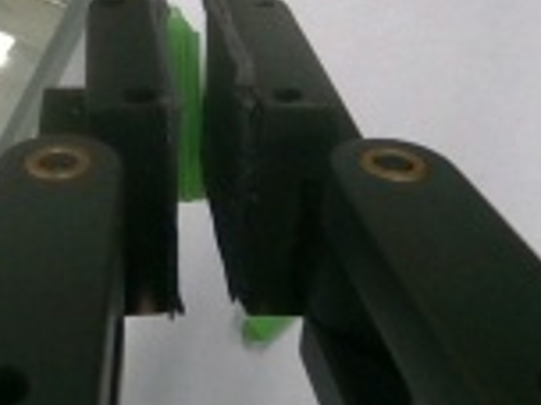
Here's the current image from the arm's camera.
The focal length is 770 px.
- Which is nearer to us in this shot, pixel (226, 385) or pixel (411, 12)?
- pixel (226, 385)
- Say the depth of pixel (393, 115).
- about 19 centimeters
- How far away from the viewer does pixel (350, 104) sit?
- about 19 centimeters
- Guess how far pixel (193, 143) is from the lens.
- about 11 centimeters
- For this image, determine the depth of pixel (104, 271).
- about 6 centimeters
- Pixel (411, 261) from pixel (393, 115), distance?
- about 13 centimeters
